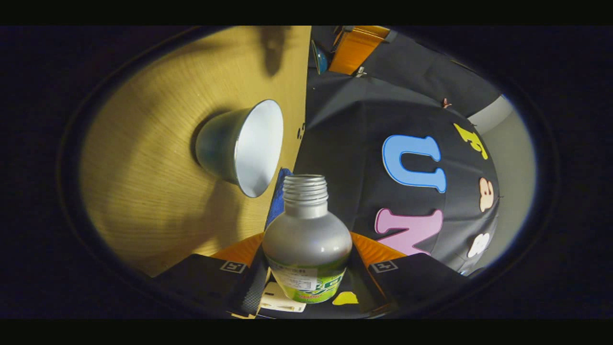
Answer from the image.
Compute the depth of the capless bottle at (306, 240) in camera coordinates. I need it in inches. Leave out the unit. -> 3.2
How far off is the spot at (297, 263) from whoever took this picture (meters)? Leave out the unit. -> 0.077
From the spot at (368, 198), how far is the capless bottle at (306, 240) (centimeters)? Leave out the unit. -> 48.9
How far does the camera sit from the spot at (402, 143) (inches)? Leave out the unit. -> 19.7
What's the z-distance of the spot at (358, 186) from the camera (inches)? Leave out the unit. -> 21.2
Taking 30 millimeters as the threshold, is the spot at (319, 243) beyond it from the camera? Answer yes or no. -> yes
